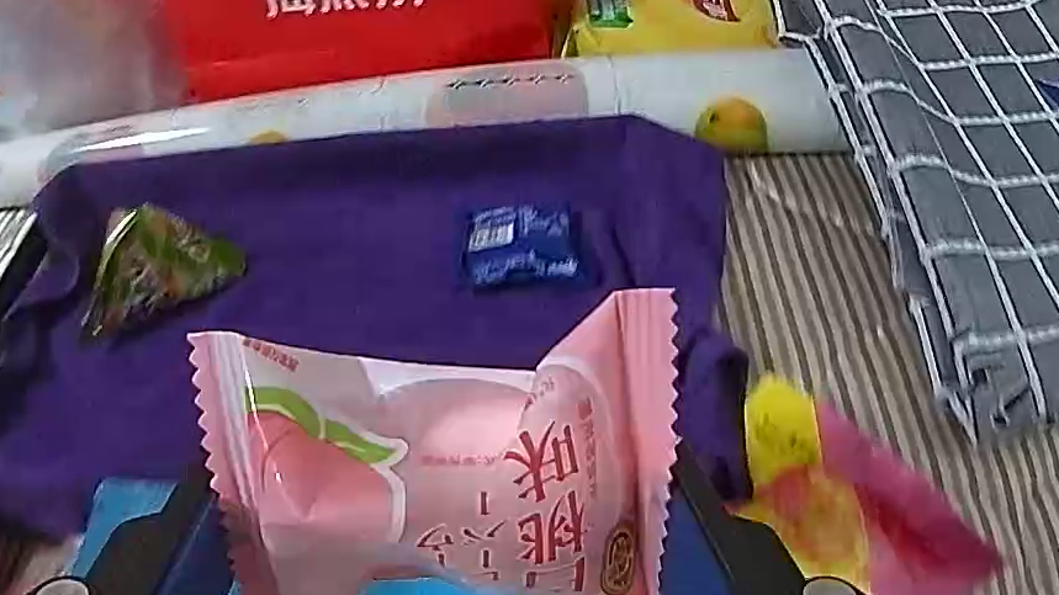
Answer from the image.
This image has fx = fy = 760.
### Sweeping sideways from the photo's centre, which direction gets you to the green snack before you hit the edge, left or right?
left

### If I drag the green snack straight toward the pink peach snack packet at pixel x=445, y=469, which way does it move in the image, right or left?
right

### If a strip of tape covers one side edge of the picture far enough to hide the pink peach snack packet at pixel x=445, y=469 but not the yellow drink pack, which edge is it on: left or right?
left

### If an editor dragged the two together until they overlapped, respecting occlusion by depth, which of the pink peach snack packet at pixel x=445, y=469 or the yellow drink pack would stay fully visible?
the pink peach snack packet

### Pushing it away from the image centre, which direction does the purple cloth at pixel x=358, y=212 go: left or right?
left

